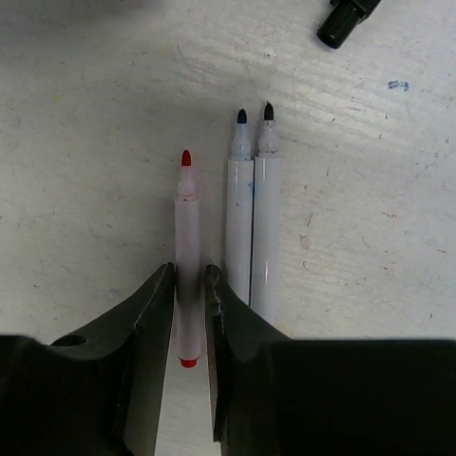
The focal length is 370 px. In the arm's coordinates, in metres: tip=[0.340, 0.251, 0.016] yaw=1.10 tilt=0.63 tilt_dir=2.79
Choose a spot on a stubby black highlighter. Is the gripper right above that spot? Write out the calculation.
Stubby black highlighter: pixel (349, 13)
Where the gripper would land: (188, 274)
Offset right in the image ≈ 0.049 m
Offset up in the image ≈ 0.090 m
Image right, in the arm's axes = (cos(yaw), sin(yaw)) = (cos(1.10), sin(1.10)) = (0.454, 0.891)
Image up, in the arm's axes = (-sin(yaw), cos(yaw)) = (-0.891, 0.454)
Move = offset right · image right + offset up · image up = 0.049 · (0.454, 0.891) + 0.090 · (-0.891, 0.454) = (-0.058, 0.085) m
Target = tip + move = (0.340, 0.251) + (-0.058, 0.085) = (0.282, 0.336) m
Distance to move = √((-0.058)² + 0.085²) = 0.103 m
Lined up (within 0.02 m)? 0.103 ≥ 0.02, so no
